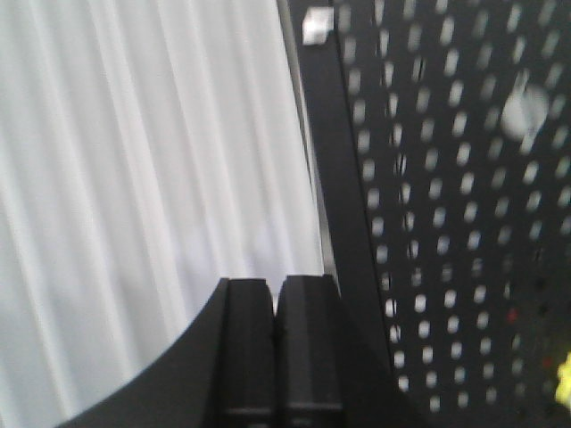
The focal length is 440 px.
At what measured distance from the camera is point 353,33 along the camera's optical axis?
0.220 meters

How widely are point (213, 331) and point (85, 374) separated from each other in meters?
0.967

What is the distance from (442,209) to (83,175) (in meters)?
0.818

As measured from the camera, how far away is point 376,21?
218 mm

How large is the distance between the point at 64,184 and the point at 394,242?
82.6cm

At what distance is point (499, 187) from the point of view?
0.741 ft

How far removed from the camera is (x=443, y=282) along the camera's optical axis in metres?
0.235

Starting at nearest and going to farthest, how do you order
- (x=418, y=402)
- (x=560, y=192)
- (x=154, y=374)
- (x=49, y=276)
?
1. (x=154, y=374)
2. (x=560, y=192)
3. (x=418, y=402)
4. (x=49, y=276)

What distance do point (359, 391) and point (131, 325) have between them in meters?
0.931

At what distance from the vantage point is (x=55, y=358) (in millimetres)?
901

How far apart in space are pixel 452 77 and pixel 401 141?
39 millimetres

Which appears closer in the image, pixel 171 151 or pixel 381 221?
pixel 381 221

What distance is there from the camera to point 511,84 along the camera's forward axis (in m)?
0.218

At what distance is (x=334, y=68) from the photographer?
0.731 feet

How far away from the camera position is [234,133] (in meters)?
0.918

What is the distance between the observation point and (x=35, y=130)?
878mm

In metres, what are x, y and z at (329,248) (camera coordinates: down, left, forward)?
(0.029, -0.030, 0.242)

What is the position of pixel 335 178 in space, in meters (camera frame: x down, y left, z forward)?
(-0.009, -0.032, 0.231)

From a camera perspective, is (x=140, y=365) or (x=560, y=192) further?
(x=140, y=365)

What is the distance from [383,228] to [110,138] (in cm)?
78.8

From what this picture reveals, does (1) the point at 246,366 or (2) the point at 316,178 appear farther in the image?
(2) the point at 316,178

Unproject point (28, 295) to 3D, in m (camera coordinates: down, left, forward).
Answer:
(0.203, 0.496, 0.894)

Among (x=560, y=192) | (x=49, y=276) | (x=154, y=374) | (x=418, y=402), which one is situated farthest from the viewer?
(x=49, y=276)
